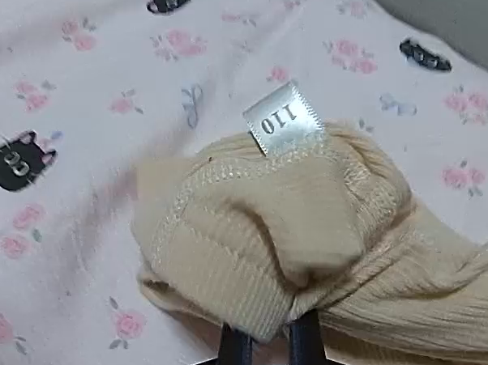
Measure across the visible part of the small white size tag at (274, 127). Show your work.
True span: about 1.9 cm
Edges: (254, 141), (310, 104)
Apparent span = sqrt((310 - 254)^2 + (141 - 104)^2) = 67 px
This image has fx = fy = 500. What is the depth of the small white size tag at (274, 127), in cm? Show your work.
Depth = focal length * true span / apparent span = 500 * 1.9 / 67 = 14.2 cm
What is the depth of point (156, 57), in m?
0.233
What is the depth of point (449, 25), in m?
1.006
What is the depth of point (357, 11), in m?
0.294
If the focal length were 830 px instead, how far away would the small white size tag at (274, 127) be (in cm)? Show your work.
Depth = focal length * true span / apparent span = 830 * 1.9 / 67 = 23.5 cm
